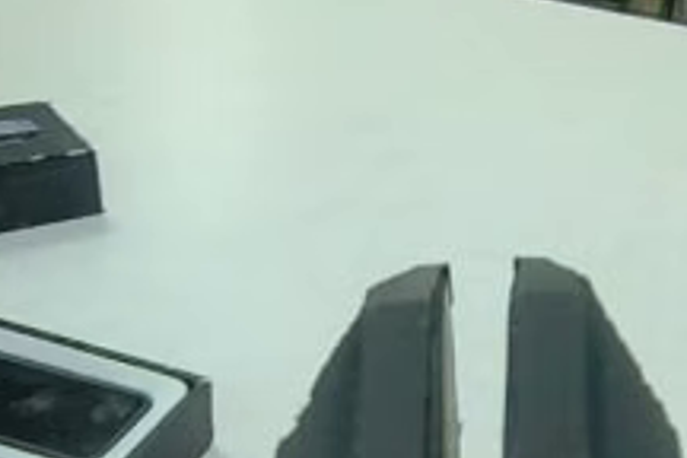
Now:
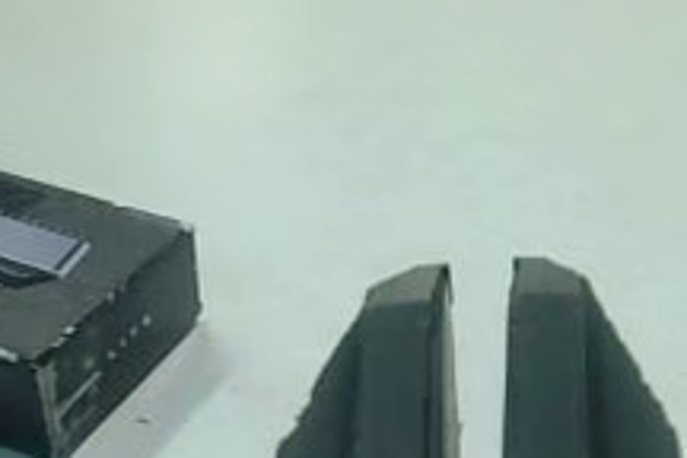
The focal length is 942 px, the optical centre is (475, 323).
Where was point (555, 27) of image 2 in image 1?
[531, 144]
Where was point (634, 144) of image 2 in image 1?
[604, 265]
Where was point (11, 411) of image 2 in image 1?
out of view
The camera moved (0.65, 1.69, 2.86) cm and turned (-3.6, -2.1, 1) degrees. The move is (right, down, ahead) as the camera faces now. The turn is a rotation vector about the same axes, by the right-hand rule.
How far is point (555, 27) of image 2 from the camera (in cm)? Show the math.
In image 1: (531, 144)
Lens distortion: small
Without the rotation = (531, 144) rotated by (3.6, 2.1, -1) degrees = (563, 80)
Shift in y = 80 - 27 = 53 px
Pixels from centre = 80 - 323 = -243 px
Depth = (focal length * move down - pixels from centre * move ahead) / shift = (942 * 1.69 - (-243) * 2.86) / 53 = (1591.98 - (-694.98)) / 53 = 2286.96 / 53 = 43.2 cm
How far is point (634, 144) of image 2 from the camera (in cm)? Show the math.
In image 1: (604, 265)
Lens distortion: small
Without the rotation = (604, 265) rotated by (3.6, 2.1, -1) degrees = (639, 202)
Shift in y = 202 - 144 = 58 px
Pixels from centre = 202 - 323 = -121 px
Depth = (focal length * move down - pixels from centre * move ahead) / shift = (942 * 1.69 - (-121) * 2.86) / 58 = (1591.98 - (-346.06)) / 58 = 1938.04 / 58 = 33.4 cm
